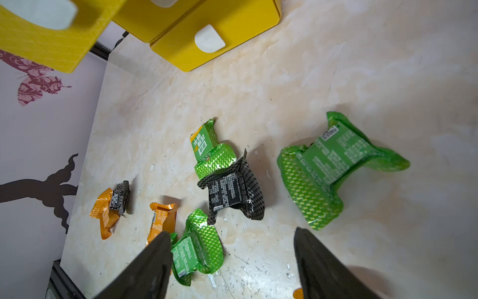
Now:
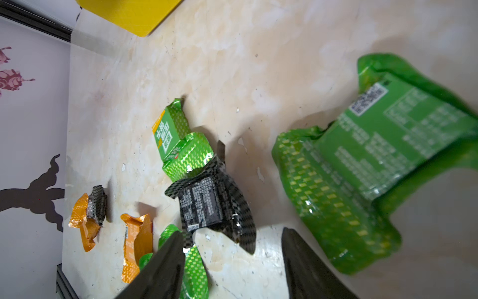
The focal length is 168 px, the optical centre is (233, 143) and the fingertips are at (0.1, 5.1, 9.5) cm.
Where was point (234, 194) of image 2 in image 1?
[250, 185]
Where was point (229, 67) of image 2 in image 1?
[251, 103]
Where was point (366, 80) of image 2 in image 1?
[331, 123]
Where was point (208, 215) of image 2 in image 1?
[231, 198]
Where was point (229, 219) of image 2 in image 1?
[245, 202]
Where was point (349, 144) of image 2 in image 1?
[320, 155]
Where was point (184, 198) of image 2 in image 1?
[212, 188]
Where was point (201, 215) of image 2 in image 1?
[225, 199]
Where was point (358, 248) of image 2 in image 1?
[323, 213]
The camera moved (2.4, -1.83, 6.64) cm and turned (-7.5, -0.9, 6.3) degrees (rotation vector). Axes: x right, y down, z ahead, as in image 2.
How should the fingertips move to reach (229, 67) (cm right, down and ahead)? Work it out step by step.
Same point in image 1: (251, 103)
Lens distortion: small
Corrected for the turn = (251, 103) rotated by (7.5, 0.9, -6.3) degrees = (249, 77)
Parallax in x = 249 - 229 = 20 px
Pixels from centre = 249 - 233 = 16 px
Depth = (focal length * move right - pixels from centre * move ahead) / parallax = (168 * 2.4 - 16 * 6.64) / 20 = (403.2 - 106.24) / 20 = 296.96 / 20 = 14.8 cm
Right of the camera ~ -0.4 cm
Down from the camera ~ -6.3 cm
From the fingertips = (right, down, depth) - fingertips = (-0.4, -6.3, 14.8) - (0.1, 5.1, 9.5) = (-0.5, -11.4, 5.3) cm
Between the fingers? no
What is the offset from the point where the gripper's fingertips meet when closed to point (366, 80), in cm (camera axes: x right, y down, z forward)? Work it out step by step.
Same point in image 1: (331, 123)
Lens distortion: small
Corrected for the turn = (331, 123) rotated by (7.5, 0.9, -6.3) degrees = (333, 89)
Parallax in x = 333 - 366 = -33 px
Pixels from centre = 333 - 233 = 100 px
Depth = (focal length * move right - pixels from centre * move ahead) / parallax = (168 * 2.4 - 100 * 6.64) / (-33) = (403.2 - 664) / (-33) = -260.8 / (-33) = 7.9 cm
Right of the camera ~ 6.3 cm
Down from the camera ~ -2.8 cm
From the fingertips = (right, down, depth) - fingertips = (6.3, -2.8, 7.9) - (0.1, 5.1, 9.5) = (6.2, -7.9, -1.6) cm
Between the fingers? no
